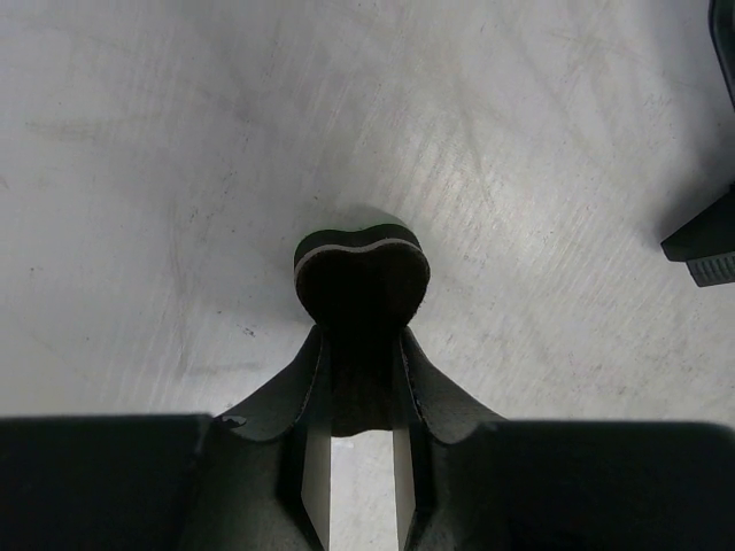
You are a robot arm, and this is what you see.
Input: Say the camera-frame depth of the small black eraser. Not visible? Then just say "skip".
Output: Around 12.5 cm
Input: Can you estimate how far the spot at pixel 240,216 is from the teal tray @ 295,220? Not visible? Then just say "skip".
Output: skip
